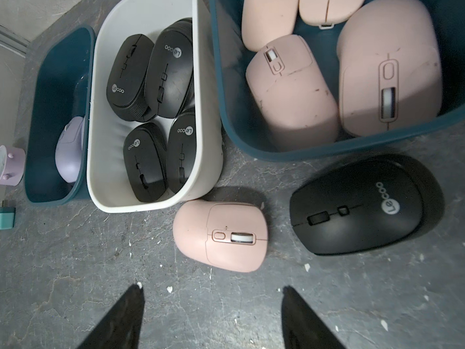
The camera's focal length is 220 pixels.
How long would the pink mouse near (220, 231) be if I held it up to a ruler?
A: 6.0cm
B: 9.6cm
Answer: B
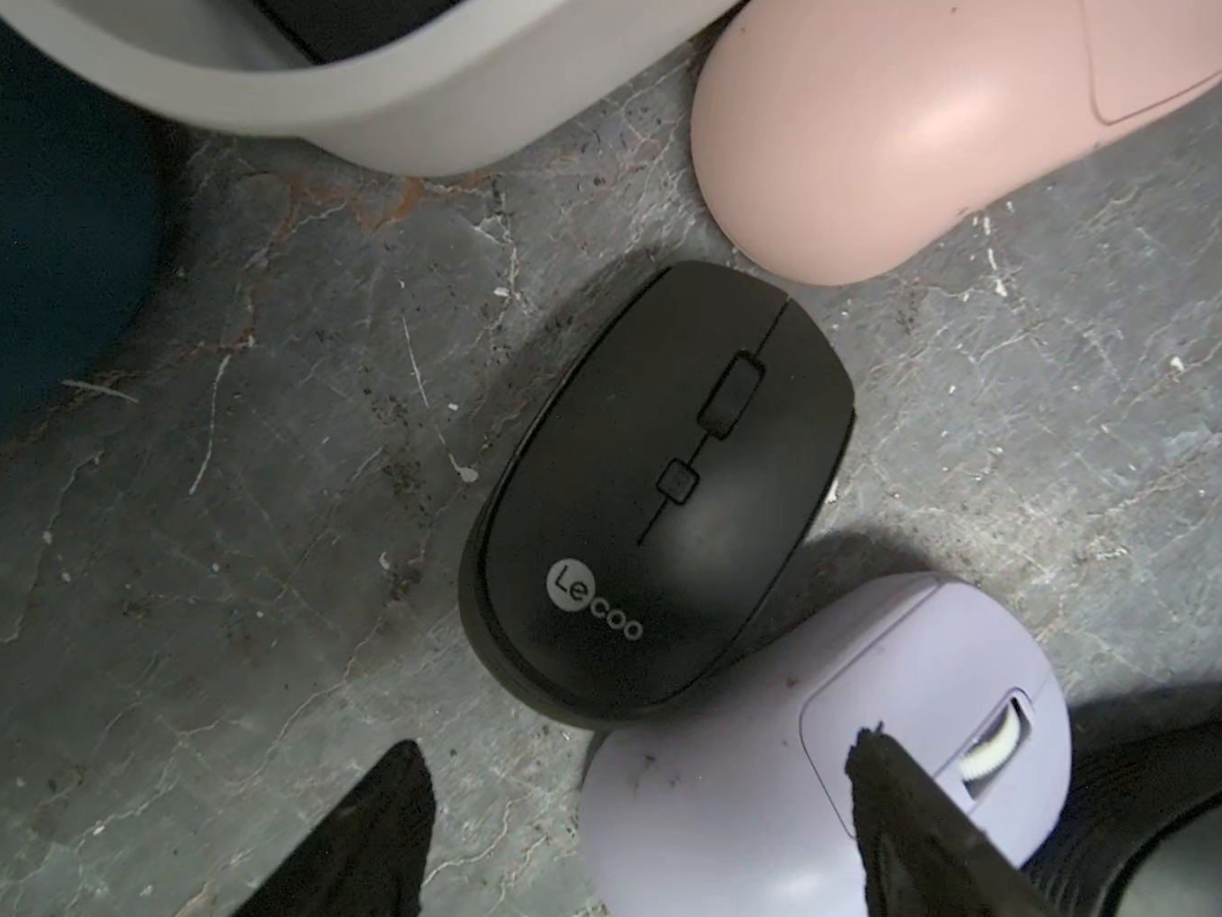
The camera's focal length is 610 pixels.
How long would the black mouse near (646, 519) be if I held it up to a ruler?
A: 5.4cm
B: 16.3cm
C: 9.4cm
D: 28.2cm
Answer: C
